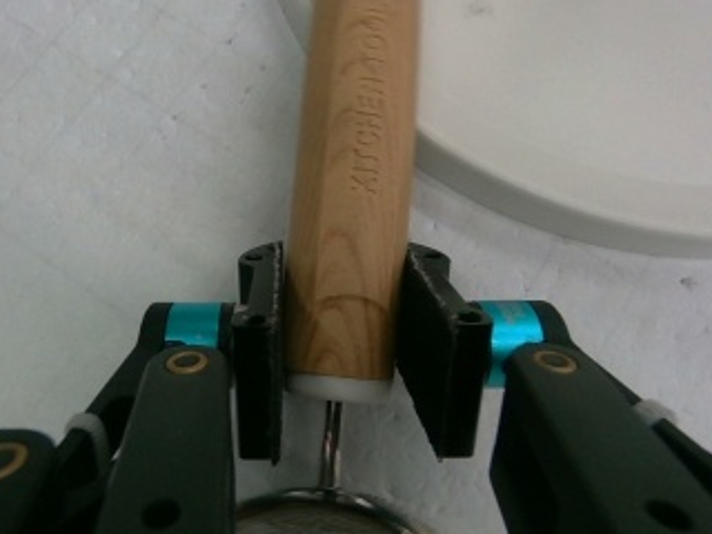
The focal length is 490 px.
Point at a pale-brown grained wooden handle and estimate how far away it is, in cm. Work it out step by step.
Position in the image: (345, 250)
Edge pixels: (295, 189), (408, 199)
Span in pixels = sqrt((408 - 295)^2 + (199 - 189)^2) = 113 px
Actual span ≈ 2.0 cm
Depth = focal length * actual span / span in pixels = 490 * 2.0 / 113 = 8.7 cm
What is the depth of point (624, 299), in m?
0.11
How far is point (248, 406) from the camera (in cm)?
7.3
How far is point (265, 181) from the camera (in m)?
0.12
